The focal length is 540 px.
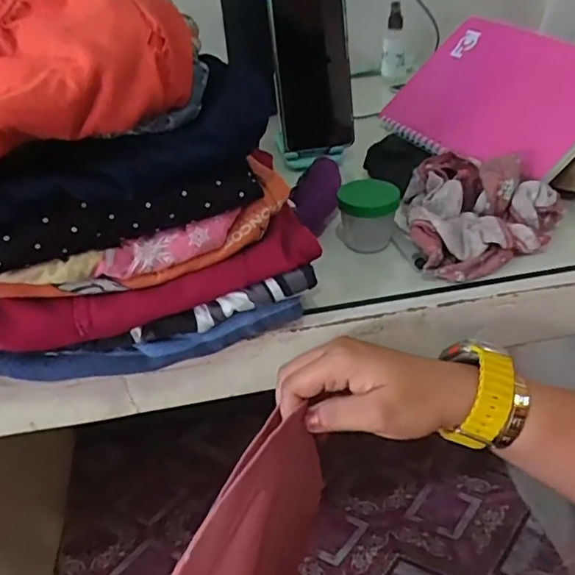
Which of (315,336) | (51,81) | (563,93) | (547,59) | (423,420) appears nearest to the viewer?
(51,81)

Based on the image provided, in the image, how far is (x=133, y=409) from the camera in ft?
1.318

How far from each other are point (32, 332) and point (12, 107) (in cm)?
13.3

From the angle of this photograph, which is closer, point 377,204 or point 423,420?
point 423,420

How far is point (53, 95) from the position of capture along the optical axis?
9.89 inches

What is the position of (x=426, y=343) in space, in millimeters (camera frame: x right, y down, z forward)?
(107, 42, 412)

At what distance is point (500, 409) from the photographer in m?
0.351

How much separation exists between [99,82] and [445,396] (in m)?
0.270

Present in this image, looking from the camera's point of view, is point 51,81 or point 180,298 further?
point 180,298

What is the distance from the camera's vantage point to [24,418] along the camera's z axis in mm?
391

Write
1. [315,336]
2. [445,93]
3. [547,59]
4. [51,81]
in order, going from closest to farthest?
1. [51,81]
2. [315,336]
3. [547,59]
4. [445,93]

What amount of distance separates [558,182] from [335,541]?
2.626ft

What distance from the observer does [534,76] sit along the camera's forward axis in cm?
53.4

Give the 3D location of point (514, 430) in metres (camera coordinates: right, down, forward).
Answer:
(0.149, 0.094, 0.355)

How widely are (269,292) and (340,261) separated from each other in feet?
0.386

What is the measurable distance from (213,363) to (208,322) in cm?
5.2

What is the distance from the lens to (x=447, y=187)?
444mm

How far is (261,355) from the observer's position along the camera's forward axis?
39.3cm

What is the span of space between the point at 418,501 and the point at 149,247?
0.956 metres

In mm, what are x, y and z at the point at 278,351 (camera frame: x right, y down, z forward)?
(-7, 47, 394)

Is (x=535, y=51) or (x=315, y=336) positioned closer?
(x=315, y=336)

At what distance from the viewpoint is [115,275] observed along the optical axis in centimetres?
31.8

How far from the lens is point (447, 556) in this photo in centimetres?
99.2
